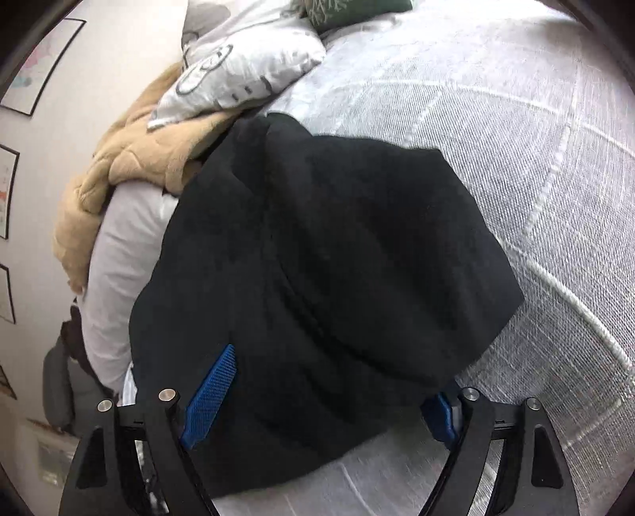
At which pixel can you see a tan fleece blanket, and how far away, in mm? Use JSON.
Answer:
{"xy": [131, 158], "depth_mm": 312}

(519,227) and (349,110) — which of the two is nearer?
(519,227)

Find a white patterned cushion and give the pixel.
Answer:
(242, 67)

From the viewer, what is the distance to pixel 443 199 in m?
0.078

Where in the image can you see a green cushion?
(357, 12)

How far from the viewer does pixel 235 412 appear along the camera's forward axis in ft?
0.371

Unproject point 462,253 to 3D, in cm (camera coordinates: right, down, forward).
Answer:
(4.9, -0.8, 7.3)

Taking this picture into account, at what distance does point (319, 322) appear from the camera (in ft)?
0.349

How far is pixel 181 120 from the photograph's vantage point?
0.338 meters

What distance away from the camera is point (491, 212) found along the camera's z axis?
0.259 feet

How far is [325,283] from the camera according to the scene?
0.105 metres

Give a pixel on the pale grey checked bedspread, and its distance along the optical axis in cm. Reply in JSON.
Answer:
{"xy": [516, 167], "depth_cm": 7.0}

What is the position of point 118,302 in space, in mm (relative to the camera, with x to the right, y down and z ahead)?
(-454, 61, 419)

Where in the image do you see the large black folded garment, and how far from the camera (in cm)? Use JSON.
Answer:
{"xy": [326, 258], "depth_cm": 10.3}

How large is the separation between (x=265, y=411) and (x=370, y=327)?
0.238 feet

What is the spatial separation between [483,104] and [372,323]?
12.6cm

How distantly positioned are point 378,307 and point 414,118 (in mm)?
112

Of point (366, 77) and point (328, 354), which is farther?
point (366, 77)

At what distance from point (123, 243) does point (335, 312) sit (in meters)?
0.471

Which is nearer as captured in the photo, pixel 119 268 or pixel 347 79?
pixel 347 79

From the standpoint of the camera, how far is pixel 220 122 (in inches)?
14.24

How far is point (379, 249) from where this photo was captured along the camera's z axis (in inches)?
3.68
